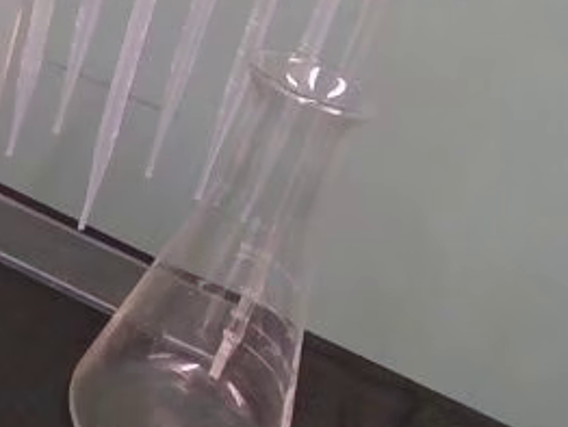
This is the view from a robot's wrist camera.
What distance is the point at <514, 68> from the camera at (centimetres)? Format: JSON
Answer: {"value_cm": 61.2}
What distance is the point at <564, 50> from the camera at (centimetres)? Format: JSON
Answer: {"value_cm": 60.1}
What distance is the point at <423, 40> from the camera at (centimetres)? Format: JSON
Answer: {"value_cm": 62.0}
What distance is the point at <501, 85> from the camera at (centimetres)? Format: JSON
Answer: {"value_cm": 61.9}
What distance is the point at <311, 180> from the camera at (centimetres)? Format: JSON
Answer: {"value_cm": 27.0}
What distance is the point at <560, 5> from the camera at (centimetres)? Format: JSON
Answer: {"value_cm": 59.2}
